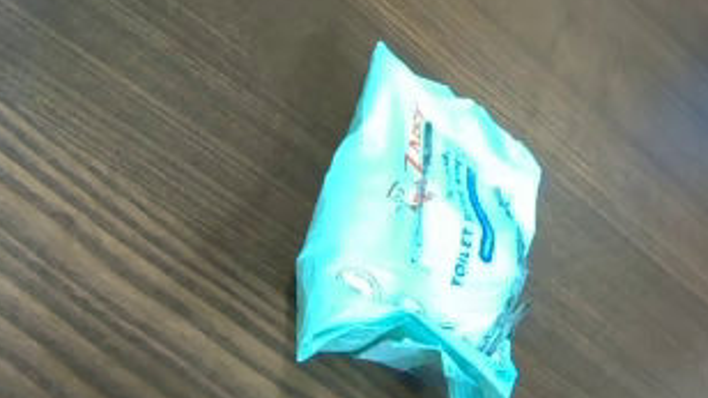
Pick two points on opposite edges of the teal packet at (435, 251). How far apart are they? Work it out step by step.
Physical span ≈ 6.5 cm
Edge pixels: (316, 212), (523, 281)
Span in the image = sqrt((523 - 316)^2 + (281 - 212)^2) = 218 px
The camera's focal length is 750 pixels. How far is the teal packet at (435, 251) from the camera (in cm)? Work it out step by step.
Depth = focal length * physical span / span in the image = 750 * 6.5 / 218 = 22.4 cm
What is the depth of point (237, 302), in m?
0.214
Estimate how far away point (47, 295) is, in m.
0.187
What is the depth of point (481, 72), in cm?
31.7
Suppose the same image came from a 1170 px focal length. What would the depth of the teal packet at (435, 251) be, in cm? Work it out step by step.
Depth = focal length * physical span / span in the image = 1170 * 6.5 / 218 = 34.9 cm
